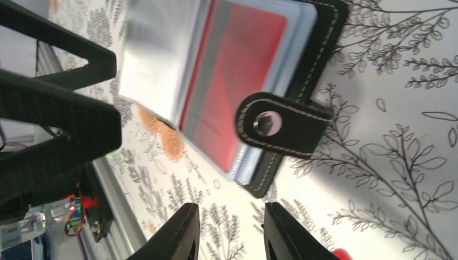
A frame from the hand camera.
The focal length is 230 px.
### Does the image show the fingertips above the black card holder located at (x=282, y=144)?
No.

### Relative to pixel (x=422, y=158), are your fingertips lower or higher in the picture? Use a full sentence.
The fingertips are lower in the picture.

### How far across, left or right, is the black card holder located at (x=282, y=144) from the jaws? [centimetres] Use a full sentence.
The left/right displacement of the black card holder located at (x=282, y=144) relative to the tool tip is 1.8 cm right.

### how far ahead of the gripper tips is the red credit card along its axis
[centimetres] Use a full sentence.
In the gripper's forward direction, the gap from the tips to the red credit card measures 5.6 cm.

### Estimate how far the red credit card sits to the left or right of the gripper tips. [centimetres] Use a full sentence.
With respect to the gripper tips, the lateral displacement of the red credit card is 0.4 cm right.

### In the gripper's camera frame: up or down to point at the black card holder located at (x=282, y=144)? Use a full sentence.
In the wrist camera image, pointing straight at the black card holder located at (x=282, y=144) requires the gripper to move up.

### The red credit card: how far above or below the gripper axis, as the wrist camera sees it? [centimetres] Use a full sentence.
To line the gripper up with the red credit card in its own frame, it must move 6.7 cm up.

